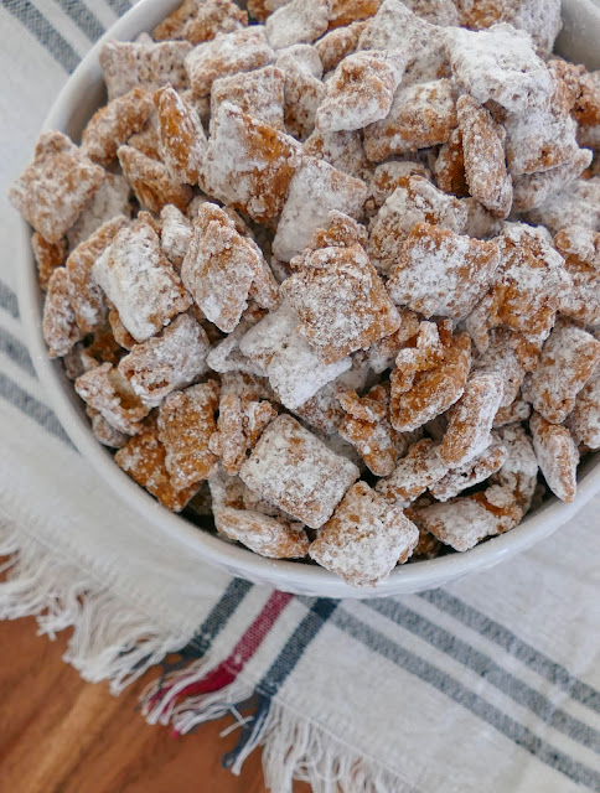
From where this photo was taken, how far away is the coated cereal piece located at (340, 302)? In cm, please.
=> 25.8 centimetres
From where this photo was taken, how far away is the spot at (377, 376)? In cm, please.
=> 27.8 centimetres
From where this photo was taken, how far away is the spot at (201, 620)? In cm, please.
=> 35.4 centimetres
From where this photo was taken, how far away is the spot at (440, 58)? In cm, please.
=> 28.0 centimetres
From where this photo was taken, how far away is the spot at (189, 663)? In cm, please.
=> 35.6 centimetres
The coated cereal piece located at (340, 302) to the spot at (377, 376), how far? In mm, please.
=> 26 millimetres
